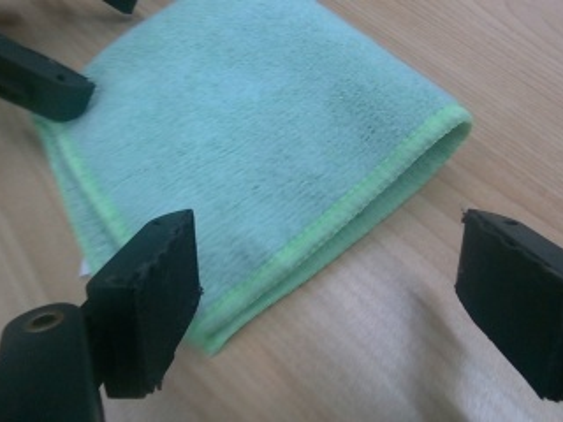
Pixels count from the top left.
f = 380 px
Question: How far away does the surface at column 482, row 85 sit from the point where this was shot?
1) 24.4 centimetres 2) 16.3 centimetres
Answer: 2

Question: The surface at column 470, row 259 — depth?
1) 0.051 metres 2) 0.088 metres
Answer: 2

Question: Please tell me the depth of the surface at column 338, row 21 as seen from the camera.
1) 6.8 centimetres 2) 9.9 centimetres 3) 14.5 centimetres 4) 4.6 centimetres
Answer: 3

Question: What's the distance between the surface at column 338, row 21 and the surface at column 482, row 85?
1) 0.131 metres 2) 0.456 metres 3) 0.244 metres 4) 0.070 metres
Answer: 4

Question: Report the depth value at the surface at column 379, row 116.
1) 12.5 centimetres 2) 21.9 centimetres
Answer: 1

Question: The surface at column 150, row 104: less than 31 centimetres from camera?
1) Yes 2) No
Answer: 1

